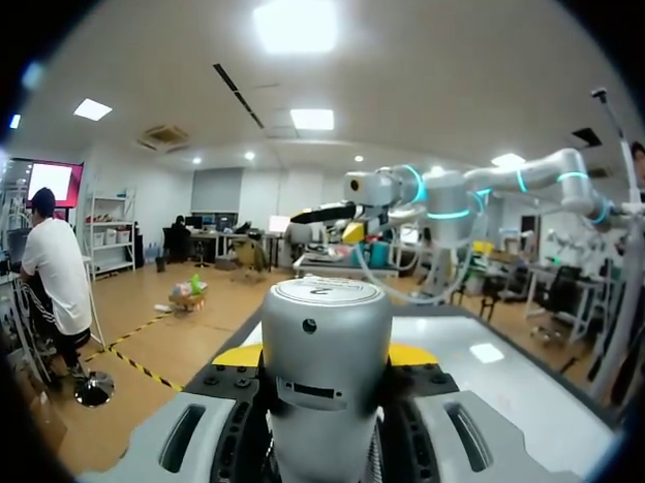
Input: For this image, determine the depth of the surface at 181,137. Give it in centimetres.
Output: 312.0 cm.
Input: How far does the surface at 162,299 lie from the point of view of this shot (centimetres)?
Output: 219.8 cm.
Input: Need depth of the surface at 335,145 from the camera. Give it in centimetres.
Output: 380.0 cm.
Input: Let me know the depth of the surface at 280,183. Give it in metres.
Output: 4.854 m.
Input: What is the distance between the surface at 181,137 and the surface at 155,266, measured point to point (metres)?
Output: 2.710 m.
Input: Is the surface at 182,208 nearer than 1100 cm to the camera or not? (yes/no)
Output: Yes.
